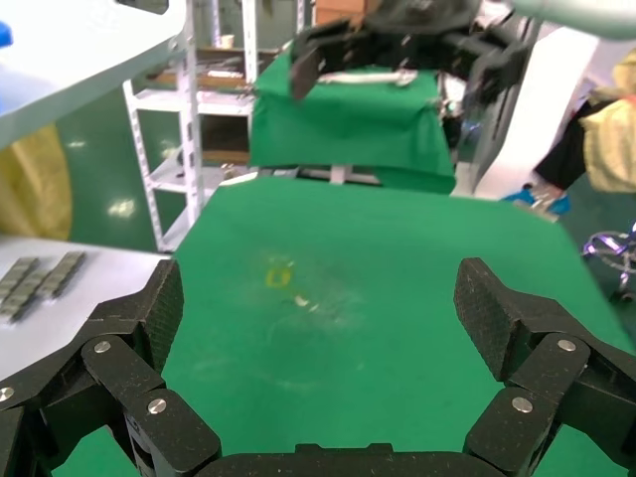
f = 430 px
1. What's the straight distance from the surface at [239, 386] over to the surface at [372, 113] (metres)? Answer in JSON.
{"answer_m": 0.98}
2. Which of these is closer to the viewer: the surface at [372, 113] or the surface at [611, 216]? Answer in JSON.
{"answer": "surface at [372, 113]"}
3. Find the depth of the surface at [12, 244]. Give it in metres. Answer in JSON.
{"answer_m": 0.72}
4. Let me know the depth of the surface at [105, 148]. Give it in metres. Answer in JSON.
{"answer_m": 2.42}
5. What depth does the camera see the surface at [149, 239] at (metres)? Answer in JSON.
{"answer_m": 1.78}
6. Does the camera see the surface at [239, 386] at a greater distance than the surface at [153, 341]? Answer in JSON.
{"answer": true}
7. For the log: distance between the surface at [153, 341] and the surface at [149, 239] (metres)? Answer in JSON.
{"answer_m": 1.79}
